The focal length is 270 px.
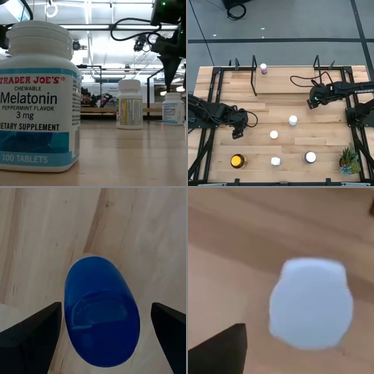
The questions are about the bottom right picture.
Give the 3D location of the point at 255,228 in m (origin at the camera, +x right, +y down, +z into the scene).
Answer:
(-0.020, -0.041, 0.214)

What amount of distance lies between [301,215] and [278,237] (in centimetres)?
2.5

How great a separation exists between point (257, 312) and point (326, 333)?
98mm

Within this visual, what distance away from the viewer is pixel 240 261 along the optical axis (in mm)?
216

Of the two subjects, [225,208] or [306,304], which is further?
[225,208]

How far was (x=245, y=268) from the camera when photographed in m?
0.21

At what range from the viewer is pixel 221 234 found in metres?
0.22

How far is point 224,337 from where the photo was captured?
0.09 metres

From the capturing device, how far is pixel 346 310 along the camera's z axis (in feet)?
0.40

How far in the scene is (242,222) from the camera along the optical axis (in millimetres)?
215

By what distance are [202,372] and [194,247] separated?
0.549ft

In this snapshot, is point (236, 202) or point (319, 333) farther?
point (236, 202)

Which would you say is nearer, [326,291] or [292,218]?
[326,291]

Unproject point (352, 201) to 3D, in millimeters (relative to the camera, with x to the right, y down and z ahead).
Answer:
(55, -60, 203)

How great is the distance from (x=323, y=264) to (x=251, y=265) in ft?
0.31

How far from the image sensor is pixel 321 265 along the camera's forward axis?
0.13 m

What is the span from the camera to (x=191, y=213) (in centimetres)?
22.0

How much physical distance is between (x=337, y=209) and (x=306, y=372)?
0.423 feet

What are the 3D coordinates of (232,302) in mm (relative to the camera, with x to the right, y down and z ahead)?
(-38, 17, 217)

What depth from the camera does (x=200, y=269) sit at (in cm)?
22.0

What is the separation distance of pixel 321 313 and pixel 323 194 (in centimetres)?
11.6
